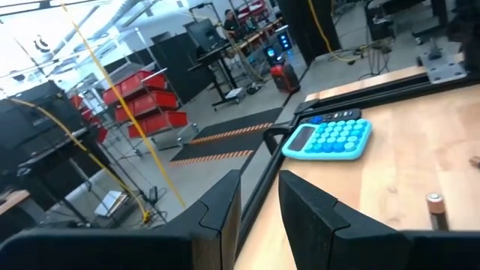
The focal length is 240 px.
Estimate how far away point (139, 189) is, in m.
2.905
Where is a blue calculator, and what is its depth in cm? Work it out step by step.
Pixel: (332, 141)
Opposite edges: (284, 145), (368, 138)
Size in the image = sqrt((368 - 284)^2 + (145 - 138)^2) = 84 px
Real size ≈ 15.9 cm
Distance from the camera = focal length * real size / size in the image = 240 * 15.9 / 84 = 45.4 cm
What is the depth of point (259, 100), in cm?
391.7
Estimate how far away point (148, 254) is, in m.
0.035
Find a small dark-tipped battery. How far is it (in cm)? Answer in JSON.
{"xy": [436, 202], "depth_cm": 23.9}
